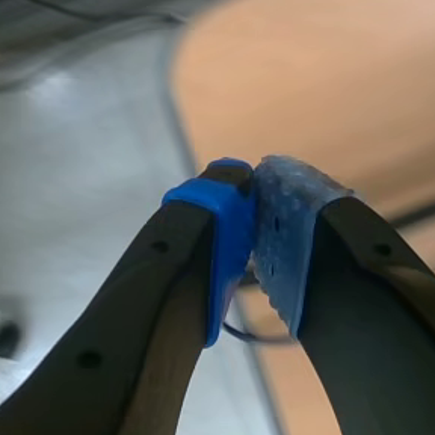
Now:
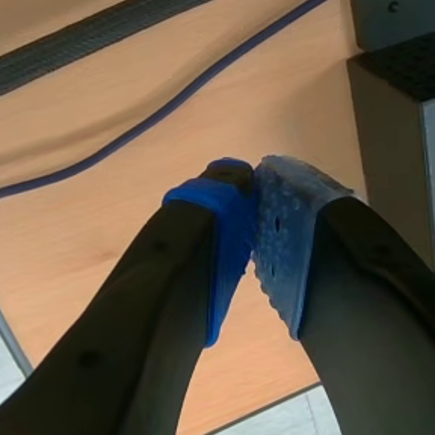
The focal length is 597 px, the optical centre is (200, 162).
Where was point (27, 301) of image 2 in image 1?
[305, 422]
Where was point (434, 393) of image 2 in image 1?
on the gripper
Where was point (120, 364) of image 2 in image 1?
on the gripper
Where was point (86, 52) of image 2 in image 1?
hidden
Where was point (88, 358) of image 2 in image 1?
on the gripper
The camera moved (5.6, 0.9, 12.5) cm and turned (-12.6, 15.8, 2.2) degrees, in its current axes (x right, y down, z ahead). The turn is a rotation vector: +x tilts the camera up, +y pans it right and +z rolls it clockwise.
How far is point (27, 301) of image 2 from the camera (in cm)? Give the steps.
In image 1: (305, 422)
Lens distortion: small
Corrected for the turn = (305, 422) rotated by (12.6, -15.8, -2.2) degrees = (144, 274)
Shift in x = 144 - 27 = 117 px
Pixels from centre = 144 - 200 = -56 px
Depth = (focal length * move right - pixels from centre * move ahead) / shift = (597 * 5.6 - (-56) * 12.5) / 117 = (3343.2 - (-700)) / 117 = 4043.2 / 117 = 34.6 cm
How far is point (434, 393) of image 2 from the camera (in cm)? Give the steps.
In image 1: it moves with the camera, so can't triangulate
Depth: about 7.0 cm
